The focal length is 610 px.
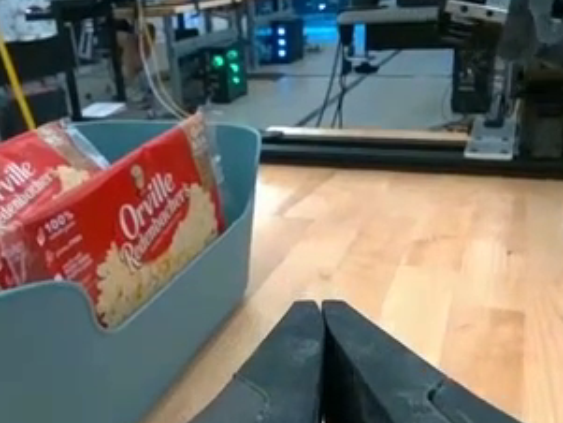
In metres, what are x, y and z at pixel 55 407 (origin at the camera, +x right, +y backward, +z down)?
(-0.100, -0.261, 0.086)

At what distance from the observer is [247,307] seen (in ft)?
1.47

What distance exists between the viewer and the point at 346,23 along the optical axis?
1.09 m

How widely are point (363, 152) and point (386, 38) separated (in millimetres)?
419

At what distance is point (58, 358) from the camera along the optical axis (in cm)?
25.3

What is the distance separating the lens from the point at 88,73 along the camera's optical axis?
4.92m

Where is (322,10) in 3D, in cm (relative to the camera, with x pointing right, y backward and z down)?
(36.5, -550.3, -179.9)

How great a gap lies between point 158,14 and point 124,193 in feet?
15.41

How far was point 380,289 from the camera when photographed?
463 mm

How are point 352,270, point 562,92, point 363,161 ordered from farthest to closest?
point 363,161, point 562,92, point 352,270

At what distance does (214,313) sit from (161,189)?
0.328 ft

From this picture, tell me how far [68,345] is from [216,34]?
16.791 ft

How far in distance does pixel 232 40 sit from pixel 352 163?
15.439 ft

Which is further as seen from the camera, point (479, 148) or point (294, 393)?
point (479, 148)

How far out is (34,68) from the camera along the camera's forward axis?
4.65 m

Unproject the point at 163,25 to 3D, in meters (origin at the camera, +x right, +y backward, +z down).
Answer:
(-0.932, -4.806, -1.465)

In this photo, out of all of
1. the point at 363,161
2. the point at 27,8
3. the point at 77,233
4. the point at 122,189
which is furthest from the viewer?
the point at 27,8

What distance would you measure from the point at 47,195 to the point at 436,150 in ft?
1.60

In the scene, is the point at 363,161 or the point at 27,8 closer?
the point at 363,161

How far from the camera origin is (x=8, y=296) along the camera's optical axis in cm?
22.7

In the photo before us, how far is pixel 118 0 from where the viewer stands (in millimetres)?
4505

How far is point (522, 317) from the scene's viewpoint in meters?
0.41

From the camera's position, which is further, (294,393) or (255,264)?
(255,264)
